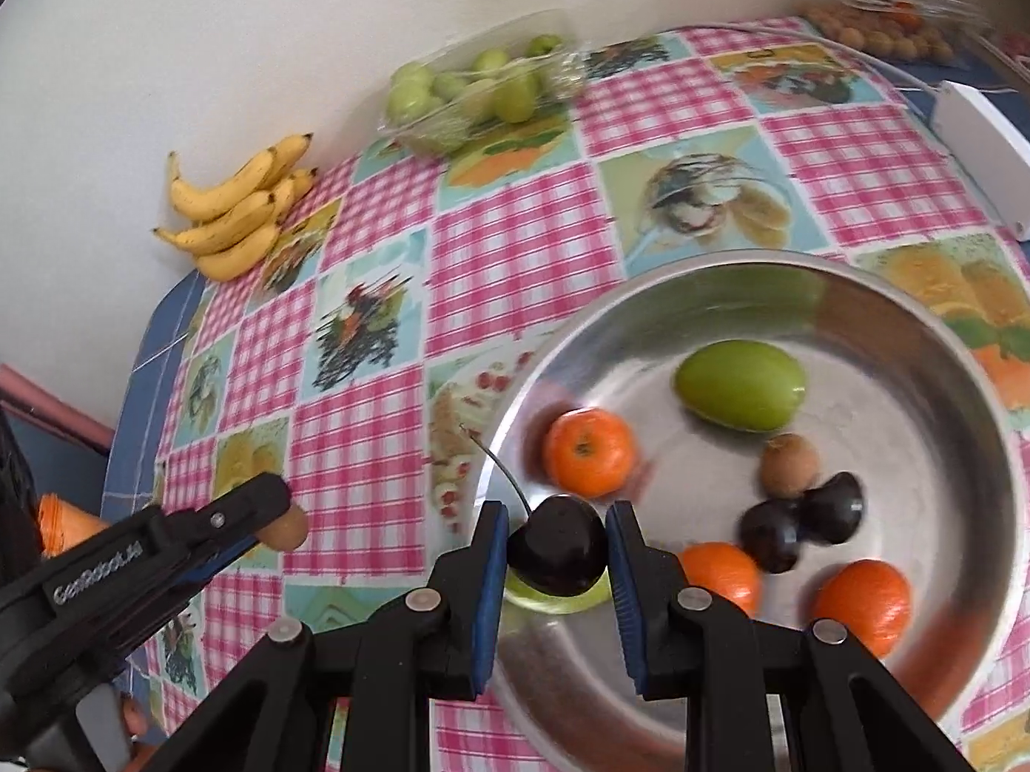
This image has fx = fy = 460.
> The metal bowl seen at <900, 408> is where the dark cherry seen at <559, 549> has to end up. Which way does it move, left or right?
right
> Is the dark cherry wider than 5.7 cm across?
no
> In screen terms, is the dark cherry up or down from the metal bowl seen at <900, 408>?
down
